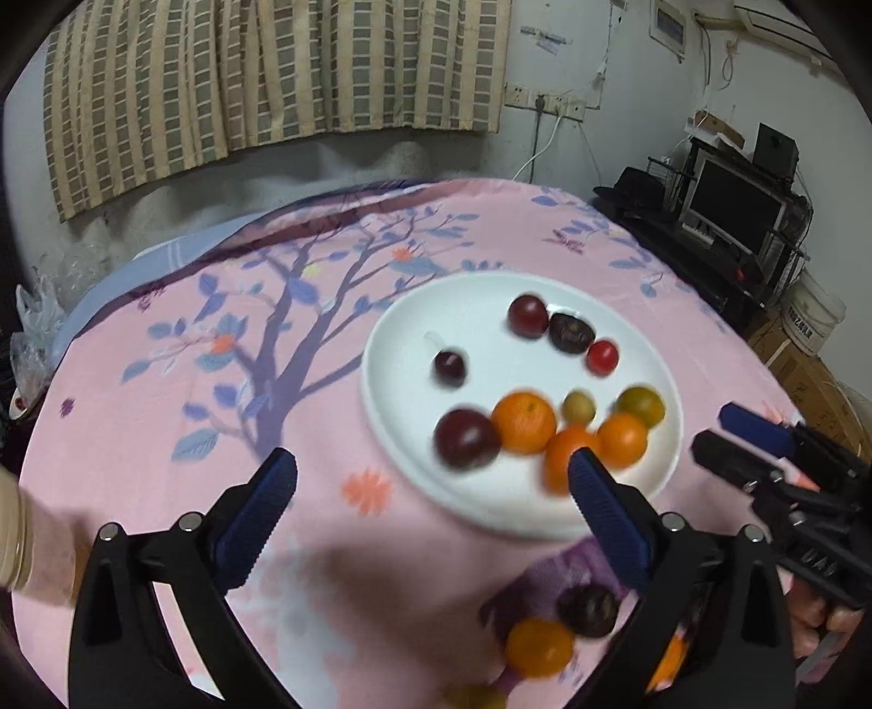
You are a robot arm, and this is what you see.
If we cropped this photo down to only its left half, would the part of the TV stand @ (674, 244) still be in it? no
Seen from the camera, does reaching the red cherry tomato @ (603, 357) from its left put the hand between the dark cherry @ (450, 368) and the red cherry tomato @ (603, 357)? yes
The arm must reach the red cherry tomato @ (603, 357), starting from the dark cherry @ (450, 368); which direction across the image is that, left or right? right
